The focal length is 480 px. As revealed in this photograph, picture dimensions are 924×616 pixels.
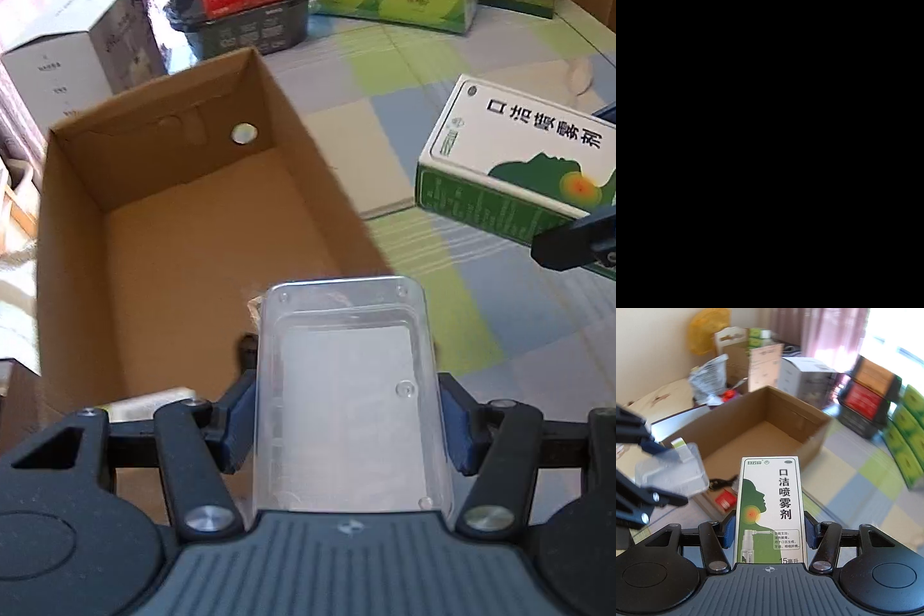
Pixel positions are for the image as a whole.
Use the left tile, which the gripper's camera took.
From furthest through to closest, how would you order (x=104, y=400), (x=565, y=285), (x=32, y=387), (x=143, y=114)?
1. (x=32, y=387)
2. (x=143, y=114)
3. (x=565, y=285)
4. (x=104, y=400)

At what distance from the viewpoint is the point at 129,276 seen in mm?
435

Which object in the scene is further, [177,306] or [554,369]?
[177,306]

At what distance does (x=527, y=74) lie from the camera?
0.506 m

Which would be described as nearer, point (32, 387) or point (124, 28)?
point (124, 28)

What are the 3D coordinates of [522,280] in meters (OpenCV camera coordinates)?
(0.179, -0.021, 0.373)

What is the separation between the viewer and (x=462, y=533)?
0.060 metres

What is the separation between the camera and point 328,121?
504 mm

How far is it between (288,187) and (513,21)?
1.500 ft

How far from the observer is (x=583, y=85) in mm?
473

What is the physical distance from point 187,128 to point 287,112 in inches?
4.94

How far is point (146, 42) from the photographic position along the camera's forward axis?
1.593ft

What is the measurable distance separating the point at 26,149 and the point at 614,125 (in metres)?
1.739

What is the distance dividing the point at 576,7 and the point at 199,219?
2.274 feet

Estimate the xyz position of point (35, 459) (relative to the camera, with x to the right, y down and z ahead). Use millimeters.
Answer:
(-53, 30, 79)

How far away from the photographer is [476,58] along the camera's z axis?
533 millimetres

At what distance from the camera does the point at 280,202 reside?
45.1 cm
